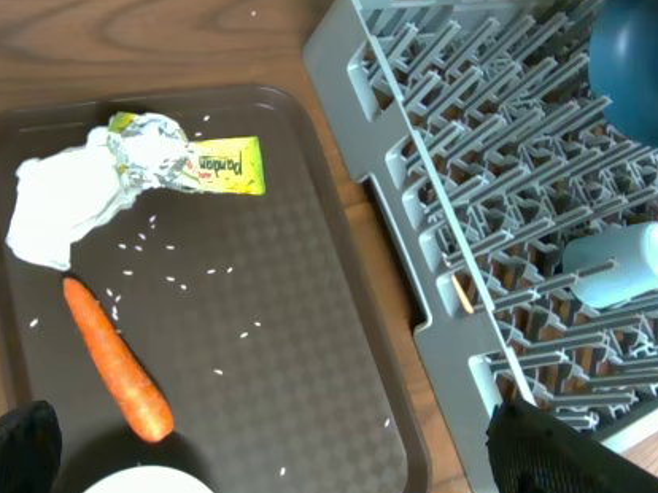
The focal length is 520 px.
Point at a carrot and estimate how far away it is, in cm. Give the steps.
Location: (137, 395)
Opposite edges: (63, 286), (163, 436)
Apparent span = √((163 - 63)² + (436 - 286)²) = 180 px
Real span ≈ 13.1 cm
Distance from the camera = focal length · real span / apparent span = 520 · 13.1 / 180 = 37.8 cm
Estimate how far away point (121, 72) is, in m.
0.474
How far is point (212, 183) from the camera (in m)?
0.455
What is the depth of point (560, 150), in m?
0.601
